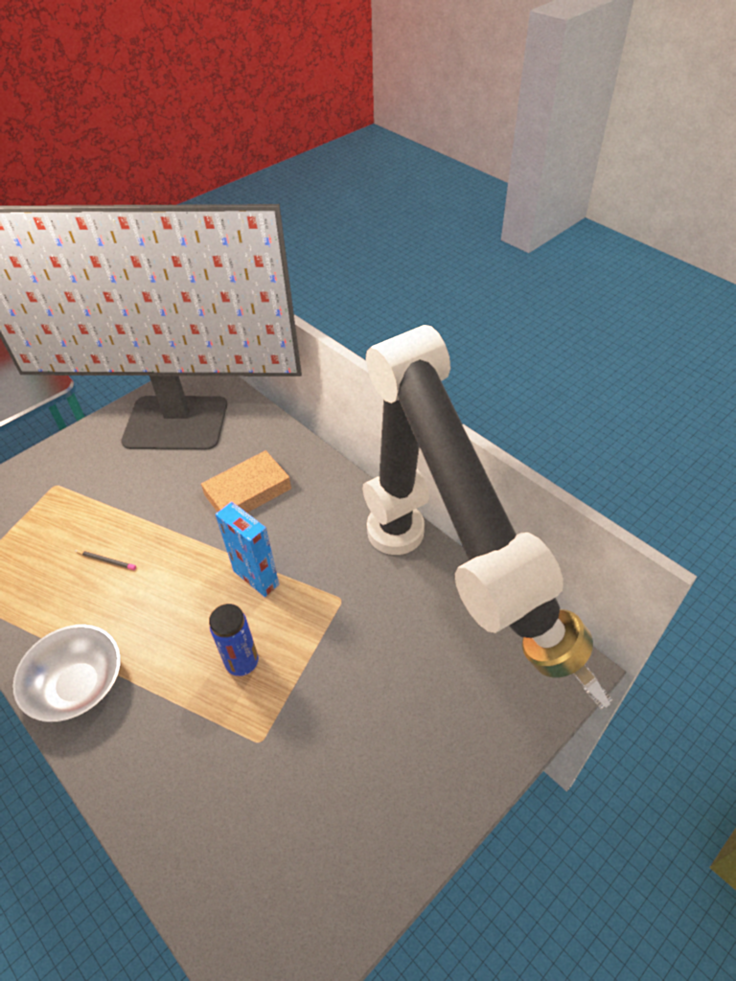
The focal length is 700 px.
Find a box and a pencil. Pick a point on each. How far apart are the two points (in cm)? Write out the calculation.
Box: at (247, 484), depth ≈ 143.8 cm
Pencil: at (107, 559), depth ≈ 136.0 cm
Offset in the image plane ≈ 29.8 cm
Depth offset = 143.8 - 136.0 = 7.8 cm
Distance = √(offset in the image plane² + depth offset²) = √(29.8² + 7.8²) = 30.8 cm
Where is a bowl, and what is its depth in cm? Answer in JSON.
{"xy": [66, 673], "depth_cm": 121.4}
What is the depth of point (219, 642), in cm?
111.2
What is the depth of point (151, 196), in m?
3.61
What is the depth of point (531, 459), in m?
2.48
